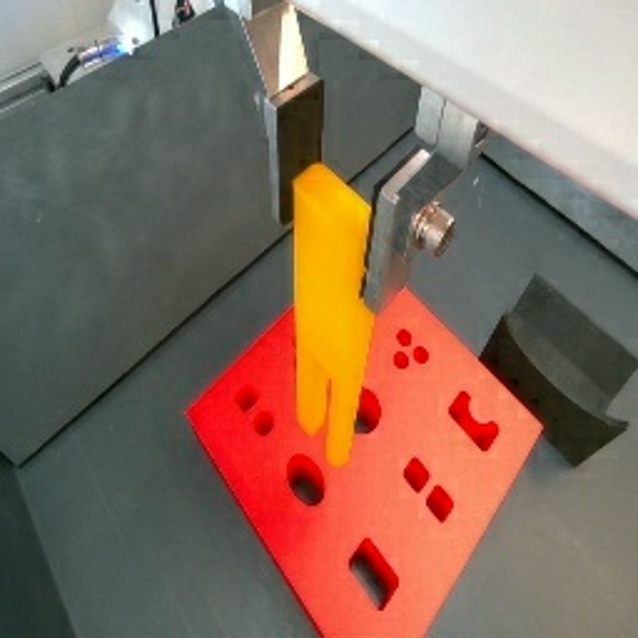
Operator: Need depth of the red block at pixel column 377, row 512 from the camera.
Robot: approximately 32.0 cm
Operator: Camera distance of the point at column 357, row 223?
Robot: approximately 14.6 cm
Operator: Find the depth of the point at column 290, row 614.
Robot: approximately 32.9 cm
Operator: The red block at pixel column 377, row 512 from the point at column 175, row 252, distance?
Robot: approximately 28.8 cm
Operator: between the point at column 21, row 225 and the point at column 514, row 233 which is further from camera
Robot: the point at column 514, row 233
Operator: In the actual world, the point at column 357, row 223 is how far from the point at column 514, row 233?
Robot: approximately 45.6 cm
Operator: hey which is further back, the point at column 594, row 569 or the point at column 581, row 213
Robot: the point at column 581, row 213
